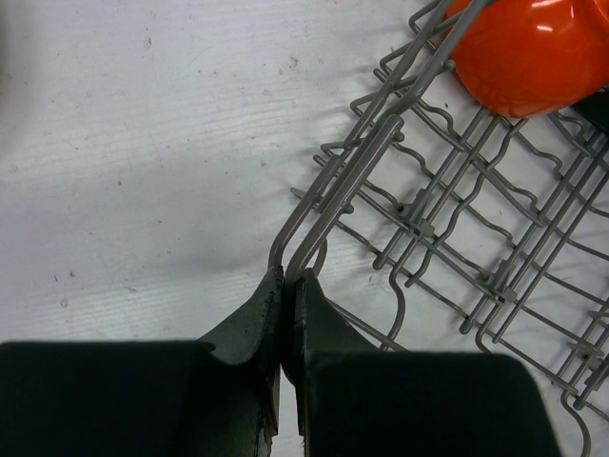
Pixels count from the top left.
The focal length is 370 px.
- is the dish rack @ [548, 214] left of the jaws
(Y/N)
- N
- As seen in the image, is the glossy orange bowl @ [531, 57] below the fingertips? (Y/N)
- N.
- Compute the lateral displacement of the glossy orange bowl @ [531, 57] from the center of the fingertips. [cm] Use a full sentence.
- The horizontal offset in the image from the tool tip to the glossy orange bowl @ [531, 57] is 11.7 cm right.
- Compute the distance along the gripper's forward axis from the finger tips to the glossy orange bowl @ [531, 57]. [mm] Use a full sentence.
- Only counting the approach direction, the glossy orange bowl @ [531, 57] is forward of the fingertip plane by 101 mm.
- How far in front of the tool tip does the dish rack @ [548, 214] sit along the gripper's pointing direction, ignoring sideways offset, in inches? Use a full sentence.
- The remaining forward travel before the fingers are even with the dish rack @ [548, 214] is 3.8 in.
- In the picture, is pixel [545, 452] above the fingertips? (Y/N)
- N.
